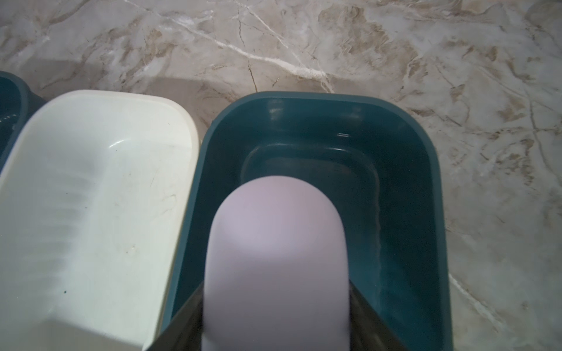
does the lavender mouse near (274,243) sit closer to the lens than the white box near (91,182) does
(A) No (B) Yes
(B)

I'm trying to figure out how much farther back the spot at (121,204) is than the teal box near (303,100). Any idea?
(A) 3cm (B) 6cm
(B)

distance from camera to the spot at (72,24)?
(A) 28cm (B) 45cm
(A)

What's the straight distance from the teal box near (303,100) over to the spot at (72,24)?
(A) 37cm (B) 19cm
(A)

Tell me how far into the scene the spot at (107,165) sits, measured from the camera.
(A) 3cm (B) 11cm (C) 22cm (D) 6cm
(C)

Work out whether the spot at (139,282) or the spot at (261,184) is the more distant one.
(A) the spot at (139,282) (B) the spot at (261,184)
(A)

